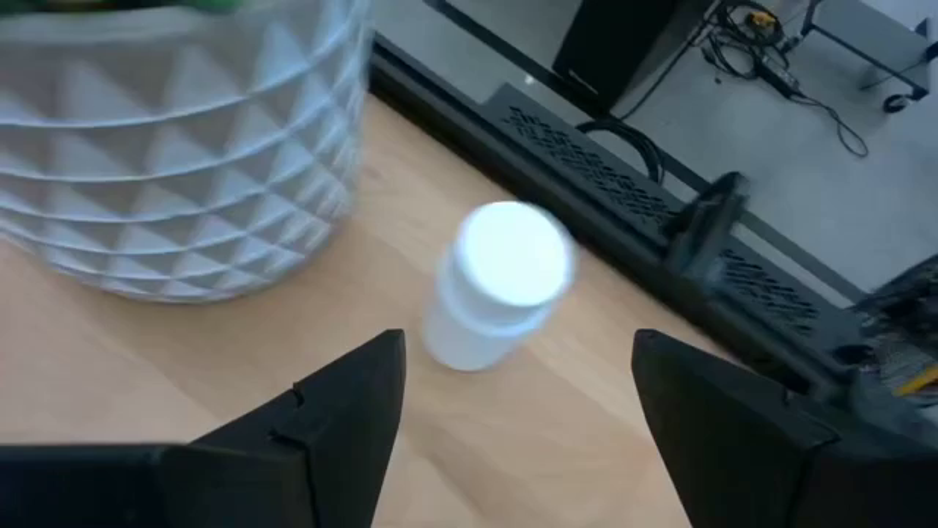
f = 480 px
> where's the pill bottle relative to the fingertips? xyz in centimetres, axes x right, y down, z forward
-0.3, -1.3, 2.7
